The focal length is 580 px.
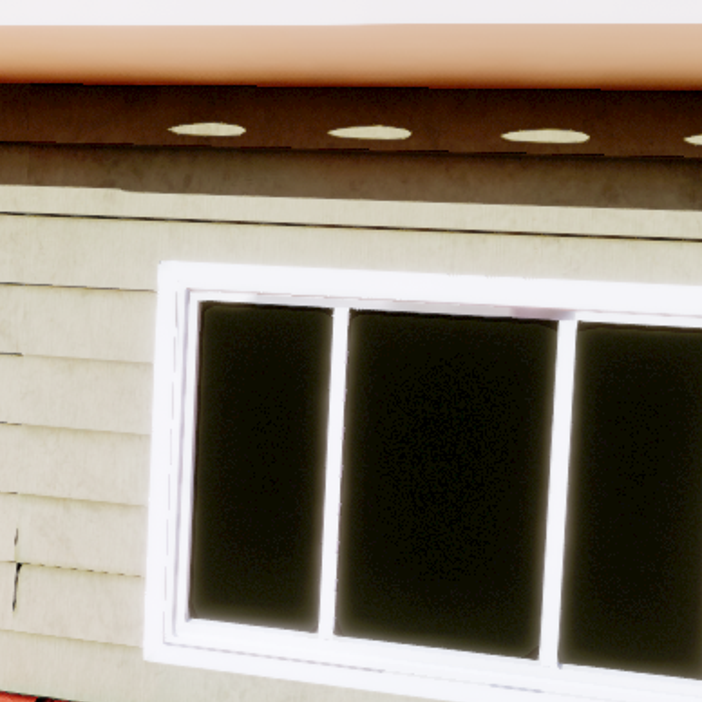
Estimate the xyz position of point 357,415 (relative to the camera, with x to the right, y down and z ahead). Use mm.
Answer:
(18, 206, 2026)

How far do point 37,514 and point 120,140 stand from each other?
1.36 meters

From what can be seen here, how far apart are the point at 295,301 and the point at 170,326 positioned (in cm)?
44

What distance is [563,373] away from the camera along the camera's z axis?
192 centimetres

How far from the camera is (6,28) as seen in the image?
141 cm

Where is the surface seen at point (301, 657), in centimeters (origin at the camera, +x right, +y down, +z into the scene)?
(-18, 103, 211)

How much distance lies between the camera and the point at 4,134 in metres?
1.92

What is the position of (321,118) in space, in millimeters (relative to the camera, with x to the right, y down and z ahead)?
(-100, -775, 1833)

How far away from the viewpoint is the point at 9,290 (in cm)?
202

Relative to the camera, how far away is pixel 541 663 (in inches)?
81.5

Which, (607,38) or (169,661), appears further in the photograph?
(169,661)

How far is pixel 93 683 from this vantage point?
7.18 ft

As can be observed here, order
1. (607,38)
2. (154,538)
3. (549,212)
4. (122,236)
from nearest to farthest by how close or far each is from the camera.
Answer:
(607,38) → (549,212) → (122,236) → (154,538)

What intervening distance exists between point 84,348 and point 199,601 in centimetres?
99

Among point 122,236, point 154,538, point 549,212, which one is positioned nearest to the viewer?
point 549,212

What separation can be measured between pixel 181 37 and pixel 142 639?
1983mm

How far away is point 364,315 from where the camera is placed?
6.48ft

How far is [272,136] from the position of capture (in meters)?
1.85

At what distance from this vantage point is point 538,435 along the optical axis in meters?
1.98

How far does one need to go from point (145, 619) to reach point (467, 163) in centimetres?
191

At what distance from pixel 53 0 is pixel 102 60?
267mm

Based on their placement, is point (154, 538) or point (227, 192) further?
point (154, 538)

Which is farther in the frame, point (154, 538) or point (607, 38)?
point (154, 538)
